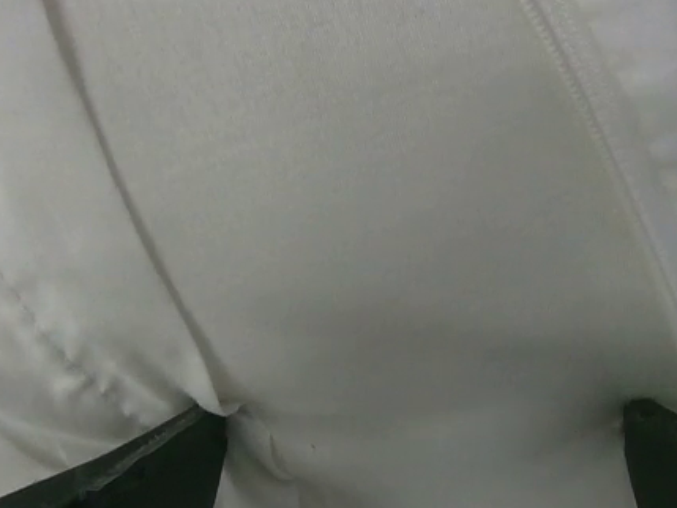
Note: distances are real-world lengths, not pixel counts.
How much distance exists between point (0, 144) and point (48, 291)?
0.030 m

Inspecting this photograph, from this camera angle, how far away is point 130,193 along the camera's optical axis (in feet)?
0.459

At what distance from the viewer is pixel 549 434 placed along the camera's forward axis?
0.463ft

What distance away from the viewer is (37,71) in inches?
5.48

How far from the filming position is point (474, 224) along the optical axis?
131mm

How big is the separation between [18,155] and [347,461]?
90 mm

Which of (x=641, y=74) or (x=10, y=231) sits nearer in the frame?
(x=641, y=74)

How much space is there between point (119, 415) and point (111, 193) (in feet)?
0.151

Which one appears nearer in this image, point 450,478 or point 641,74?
point 641,74

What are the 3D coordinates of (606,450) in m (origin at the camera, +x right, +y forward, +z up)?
(0.059, 0.141, -0.043)

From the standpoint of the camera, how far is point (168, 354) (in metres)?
0.144

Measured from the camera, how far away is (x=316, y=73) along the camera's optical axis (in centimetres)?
13.0

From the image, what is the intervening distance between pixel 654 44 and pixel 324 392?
0.304 feet

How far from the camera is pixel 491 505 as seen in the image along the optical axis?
0.147m

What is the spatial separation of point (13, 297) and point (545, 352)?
0.355ft

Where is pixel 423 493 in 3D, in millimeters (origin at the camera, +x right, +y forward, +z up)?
(19, 148, -53)

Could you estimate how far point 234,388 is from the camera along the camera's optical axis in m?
0.144

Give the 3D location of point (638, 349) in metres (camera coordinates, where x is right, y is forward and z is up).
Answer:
(0.061, 0.133, -0.019)

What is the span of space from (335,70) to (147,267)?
0.053 metres

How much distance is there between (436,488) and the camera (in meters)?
0.147
